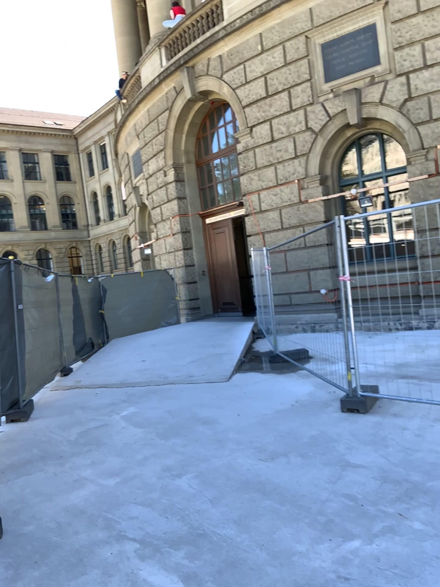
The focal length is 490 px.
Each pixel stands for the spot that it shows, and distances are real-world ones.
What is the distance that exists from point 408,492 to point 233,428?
1916 millimetres

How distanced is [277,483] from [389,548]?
3.27ft

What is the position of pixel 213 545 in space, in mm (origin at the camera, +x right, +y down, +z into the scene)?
(-42, 1370, 2648)

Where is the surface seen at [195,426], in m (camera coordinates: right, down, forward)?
(-0.26, 1.33, 4.85)

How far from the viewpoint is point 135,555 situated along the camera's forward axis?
264 cm

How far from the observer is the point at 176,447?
4.32m

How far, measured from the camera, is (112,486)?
3600 millimetres

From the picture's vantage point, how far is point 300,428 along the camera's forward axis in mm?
4469

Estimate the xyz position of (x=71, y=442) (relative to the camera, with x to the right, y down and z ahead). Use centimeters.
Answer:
(-144, 144, 470)

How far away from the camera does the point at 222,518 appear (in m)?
2.94

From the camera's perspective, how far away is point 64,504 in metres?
3.36

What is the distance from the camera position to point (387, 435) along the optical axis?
4066mm

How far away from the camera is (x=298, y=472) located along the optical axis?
3.52m

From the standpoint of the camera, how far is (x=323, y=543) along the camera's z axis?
8.42 ft
